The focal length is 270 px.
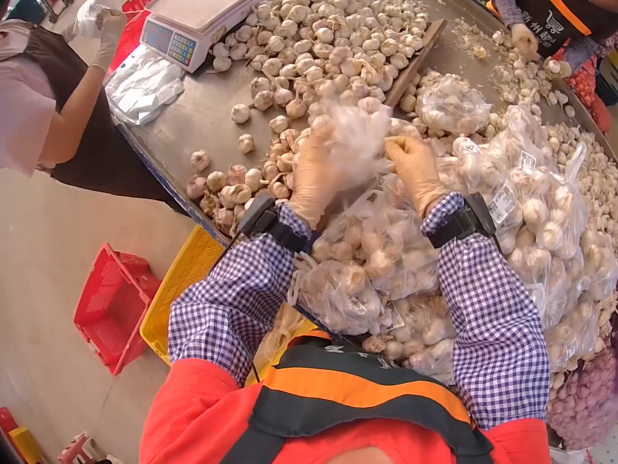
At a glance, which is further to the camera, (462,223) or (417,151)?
(417,151)

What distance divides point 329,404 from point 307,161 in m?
0.336

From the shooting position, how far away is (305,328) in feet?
2.570

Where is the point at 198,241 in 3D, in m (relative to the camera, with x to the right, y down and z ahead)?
(-0.294, 0.026, 0.672)

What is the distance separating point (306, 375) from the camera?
254 millimetres

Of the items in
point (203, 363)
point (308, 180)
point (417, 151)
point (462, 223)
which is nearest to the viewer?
point (203, 363)

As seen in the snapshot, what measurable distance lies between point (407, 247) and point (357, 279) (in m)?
0.102

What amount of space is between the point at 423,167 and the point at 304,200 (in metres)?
0.177

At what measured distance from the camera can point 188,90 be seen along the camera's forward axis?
62.6cm

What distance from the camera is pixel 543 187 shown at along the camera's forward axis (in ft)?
1.047

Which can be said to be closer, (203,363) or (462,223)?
(203,363)

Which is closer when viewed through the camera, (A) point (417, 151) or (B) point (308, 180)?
(A) point (417, 151)

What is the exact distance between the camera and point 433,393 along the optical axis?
0.715 ft

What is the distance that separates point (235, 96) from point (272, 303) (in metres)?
0.521

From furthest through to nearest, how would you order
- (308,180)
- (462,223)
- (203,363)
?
(308,180) → (462,223) → (203,363)

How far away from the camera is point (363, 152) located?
39.3cm

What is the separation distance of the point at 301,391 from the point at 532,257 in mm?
400

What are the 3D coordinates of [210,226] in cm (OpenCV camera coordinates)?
(-19.7, -0.9, 50.7)

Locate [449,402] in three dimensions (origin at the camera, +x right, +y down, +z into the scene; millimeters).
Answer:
(141, 186, 215)

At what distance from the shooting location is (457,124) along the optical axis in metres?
0.515

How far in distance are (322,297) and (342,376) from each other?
182 mm

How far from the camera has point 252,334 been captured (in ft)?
1.172

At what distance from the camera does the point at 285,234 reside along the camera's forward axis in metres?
0.382
